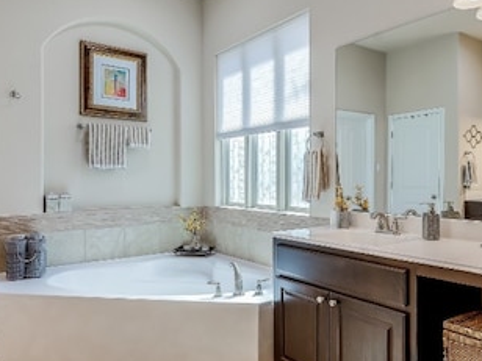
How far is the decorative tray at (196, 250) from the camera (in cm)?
373.2
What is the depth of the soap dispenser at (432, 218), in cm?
216.4
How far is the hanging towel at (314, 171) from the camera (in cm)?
283.8
